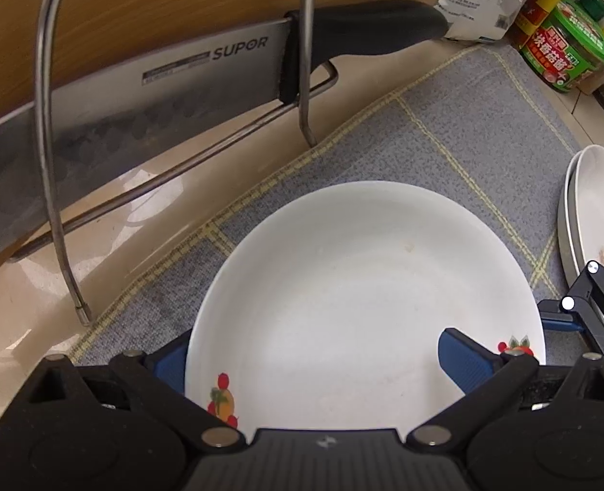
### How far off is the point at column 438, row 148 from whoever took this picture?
220 mm

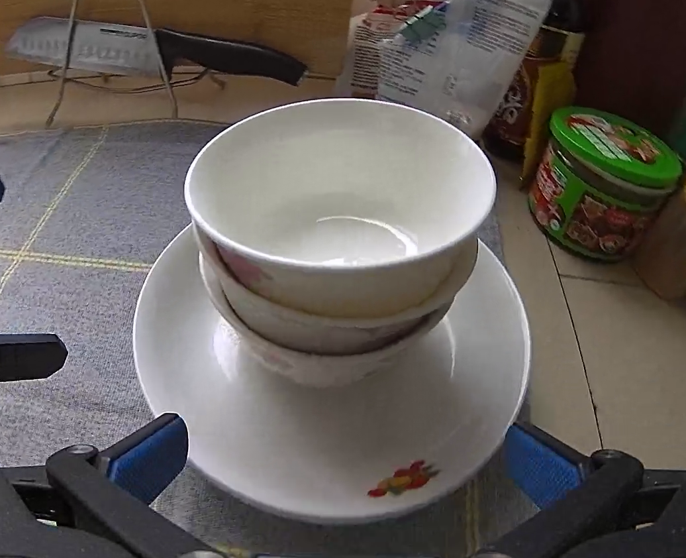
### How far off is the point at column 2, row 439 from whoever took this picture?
198 mm

